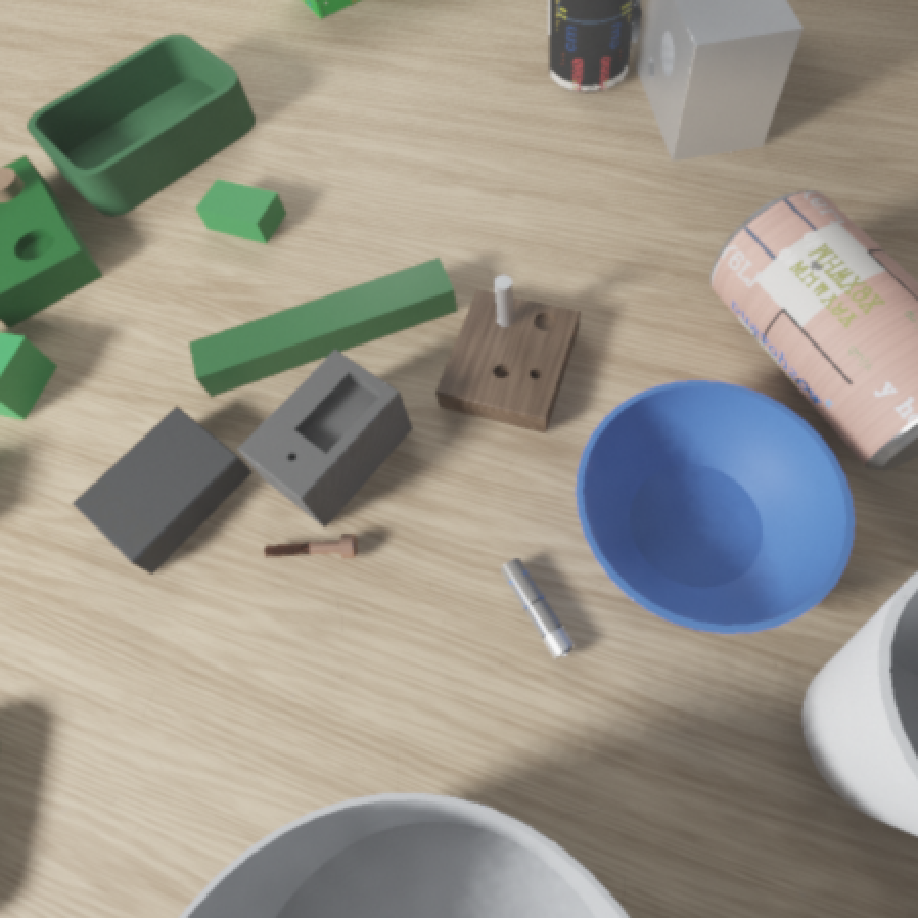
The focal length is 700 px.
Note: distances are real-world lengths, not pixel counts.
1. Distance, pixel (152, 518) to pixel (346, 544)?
0.09 m.
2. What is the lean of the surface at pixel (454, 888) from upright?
90 deg.
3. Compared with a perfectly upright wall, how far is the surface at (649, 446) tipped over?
44 deg.
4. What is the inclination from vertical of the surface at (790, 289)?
42 deg.
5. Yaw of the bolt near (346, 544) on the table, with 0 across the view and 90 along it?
2 deg.
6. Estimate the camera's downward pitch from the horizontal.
65 deg.
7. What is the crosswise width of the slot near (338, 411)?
0.02 m.
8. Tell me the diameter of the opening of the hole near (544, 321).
0.01 m.
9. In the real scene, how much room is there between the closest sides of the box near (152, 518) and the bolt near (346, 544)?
0.04 m.
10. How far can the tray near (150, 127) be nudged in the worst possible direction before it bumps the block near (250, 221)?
0.04 m.
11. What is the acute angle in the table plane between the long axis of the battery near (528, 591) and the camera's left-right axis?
60 deg.
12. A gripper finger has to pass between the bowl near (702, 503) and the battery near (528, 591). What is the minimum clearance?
0.03 m.
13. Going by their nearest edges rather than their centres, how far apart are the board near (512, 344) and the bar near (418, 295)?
0.01 m.
